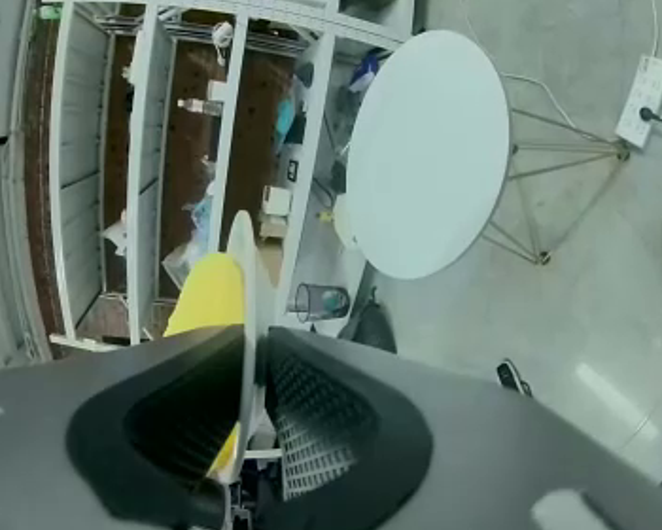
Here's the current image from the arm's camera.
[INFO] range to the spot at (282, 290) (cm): 164
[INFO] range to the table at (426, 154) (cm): 50
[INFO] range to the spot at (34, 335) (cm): 172
